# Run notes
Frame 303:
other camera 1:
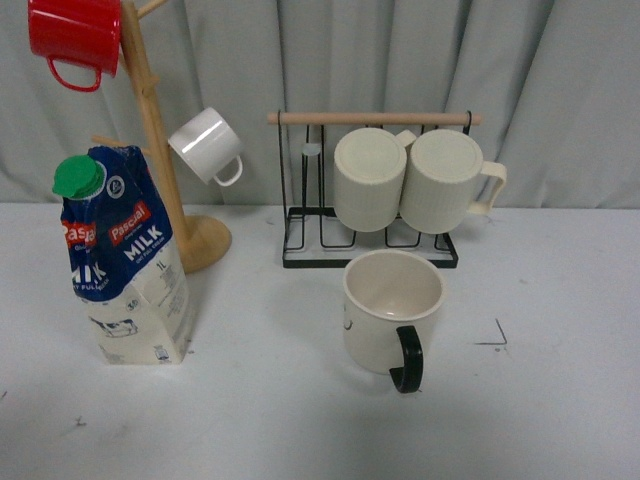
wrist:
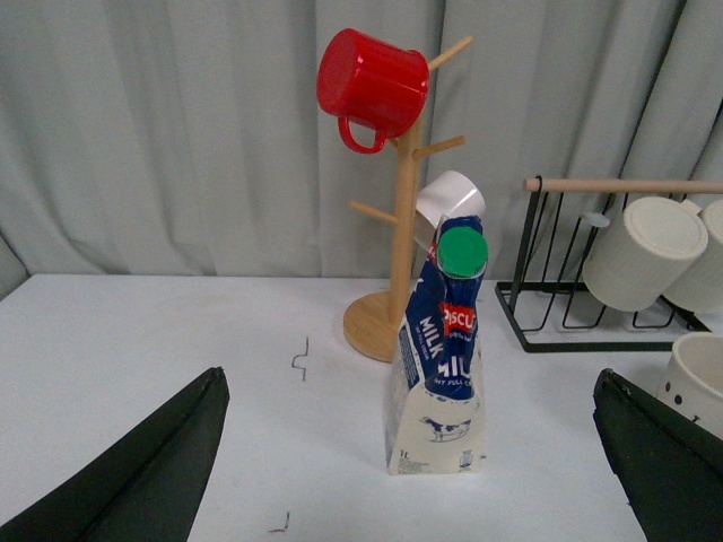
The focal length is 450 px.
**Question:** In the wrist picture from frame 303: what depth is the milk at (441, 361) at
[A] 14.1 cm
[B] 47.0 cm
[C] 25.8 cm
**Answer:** [C]

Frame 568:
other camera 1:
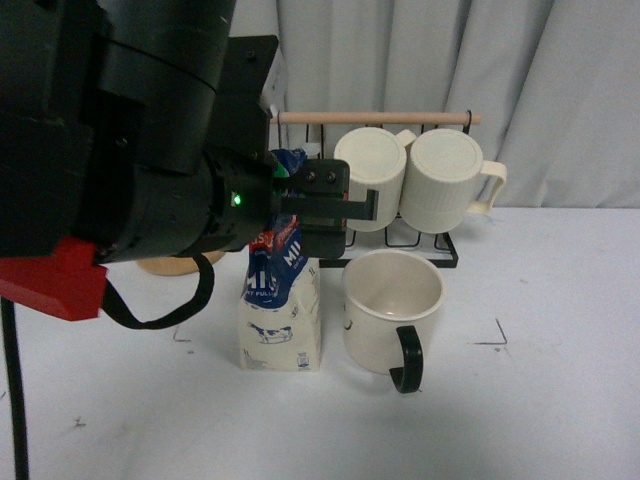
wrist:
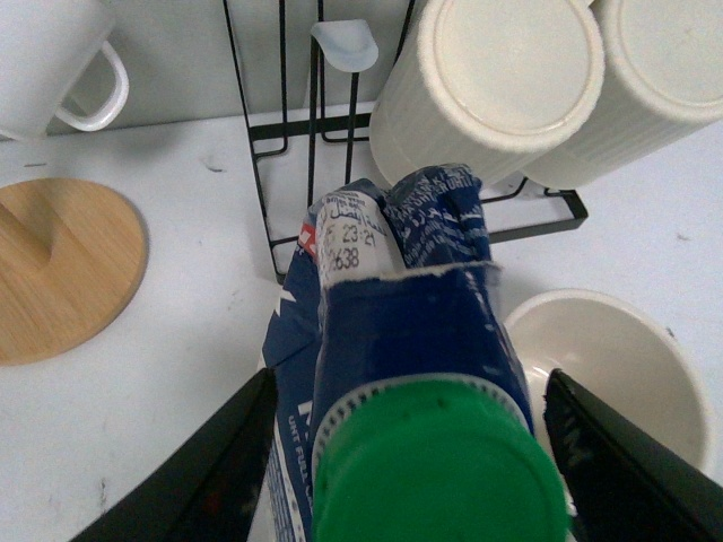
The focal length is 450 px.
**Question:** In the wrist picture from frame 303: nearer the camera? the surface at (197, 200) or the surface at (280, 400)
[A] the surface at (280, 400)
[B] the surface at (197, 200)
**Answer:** [A]

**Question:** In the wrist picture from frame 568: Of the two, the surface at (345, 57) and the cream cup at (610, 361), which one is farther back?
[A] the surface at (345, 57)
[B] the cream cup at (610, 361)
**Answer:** [B]

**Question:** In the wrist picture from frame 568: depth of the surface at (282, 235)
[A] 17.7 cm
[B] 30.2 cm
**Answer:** [B]

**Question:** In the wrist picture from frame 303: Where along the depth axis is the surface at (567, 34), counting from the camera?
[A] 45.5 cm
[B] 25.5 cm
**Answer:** [A]

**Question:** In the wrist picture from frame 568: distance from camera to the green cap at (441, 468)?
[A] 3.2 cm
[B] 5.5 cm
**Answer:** [B]

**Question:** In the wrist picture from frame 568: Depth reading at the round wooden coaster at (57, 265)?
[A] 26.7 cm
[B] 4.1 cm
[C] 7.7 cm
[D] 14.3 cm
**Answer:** [A]

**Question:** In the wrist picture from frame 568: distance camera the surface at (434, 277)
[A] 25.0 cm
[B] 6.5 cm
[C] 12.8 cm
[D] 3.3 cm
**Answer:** [B]

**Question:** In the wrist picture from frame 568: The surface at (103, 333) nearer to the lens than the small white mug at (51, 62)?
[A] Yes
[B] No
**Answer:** [B]

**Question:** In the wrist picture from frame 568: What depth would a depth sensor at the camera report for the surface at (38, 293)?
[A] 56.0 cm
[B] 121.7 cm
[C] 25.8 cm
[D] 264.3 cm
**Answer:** [C]

